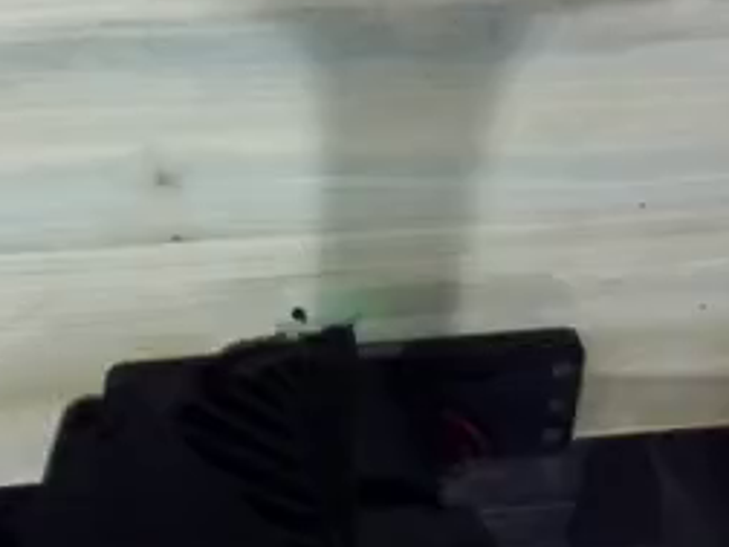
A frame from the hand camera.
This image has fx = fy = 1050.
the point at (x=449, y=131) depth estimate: 382 mm
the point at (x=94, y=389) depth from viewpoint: 443 mm
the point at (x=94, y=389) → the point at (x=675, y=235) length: 248 mm
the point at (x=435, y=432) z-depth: 452 mm
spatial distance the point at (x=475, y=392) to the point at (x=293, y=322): 85 mm
